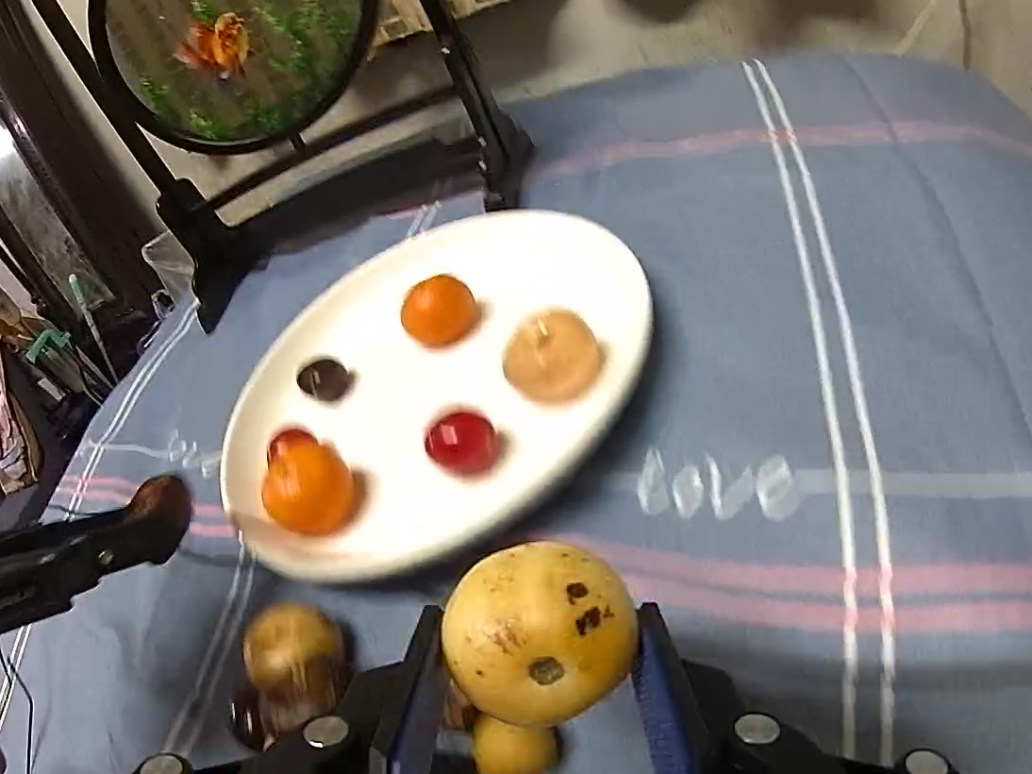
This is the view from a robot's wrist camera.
The camera's distance to the blue cloth near (926, 468) comes out to 19 centimeters.
The distance separating the white plate near (523, 264) and the large tan fruit near (539, 626) is roughly 28 centimeters.
The physical width of the large tan fruit near (539, 626) comes out to 4 centimeters.
